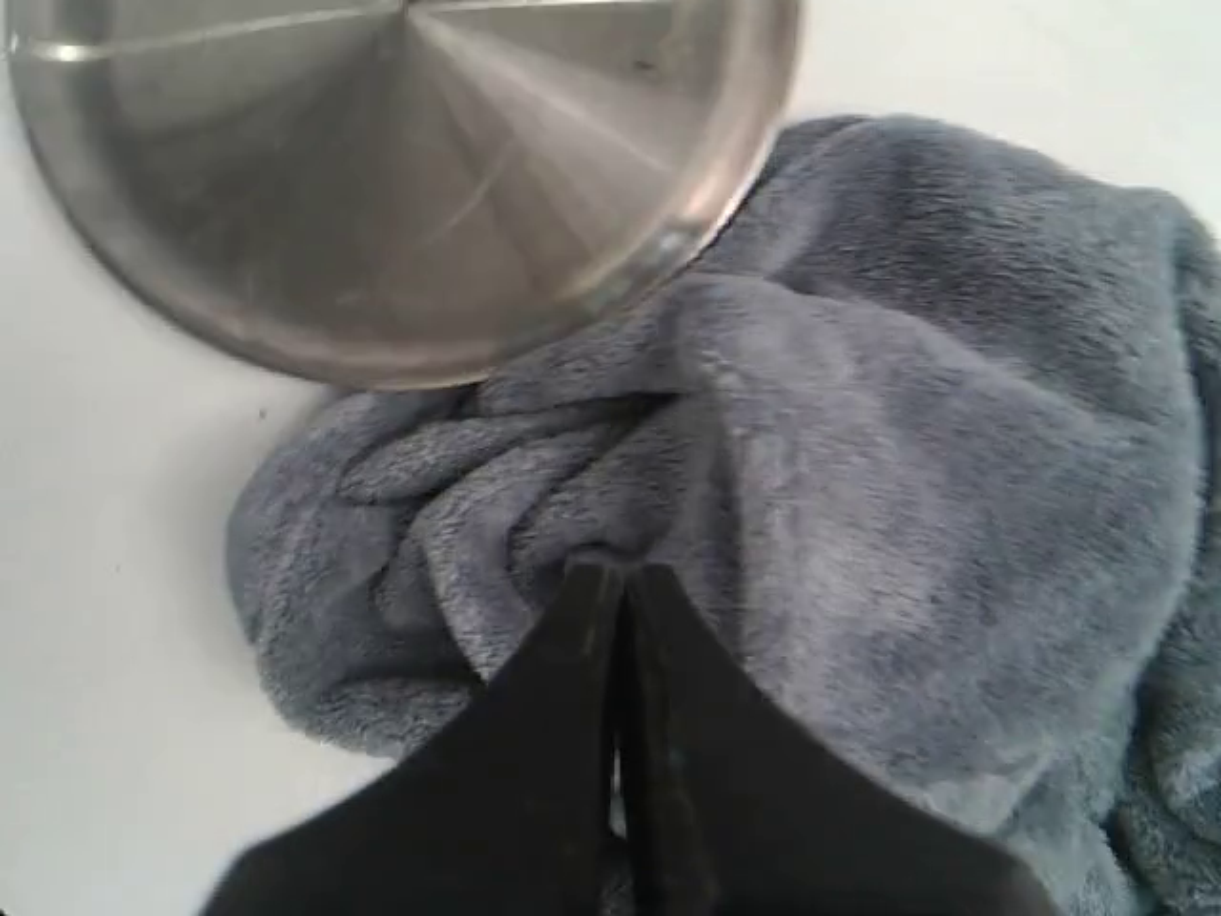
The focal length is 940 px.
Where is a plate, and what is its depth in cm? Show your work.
Pixel: (384, 172)
Edges: (54, 194), (741, 194)
Span in pixels = 741 − 54 = 687 px
True span ≈ 22.7 cm
Depth = focal length × true span / span in pixels = 940 × 22.7 / 687 = 31.1 cm
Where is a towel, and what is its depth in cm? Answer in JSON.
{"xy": [916, 422], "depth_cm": 20.5}
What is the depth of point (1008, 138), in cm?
28.6
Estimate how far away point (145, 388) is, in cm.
31.7
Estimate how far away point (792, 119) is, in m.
0.295
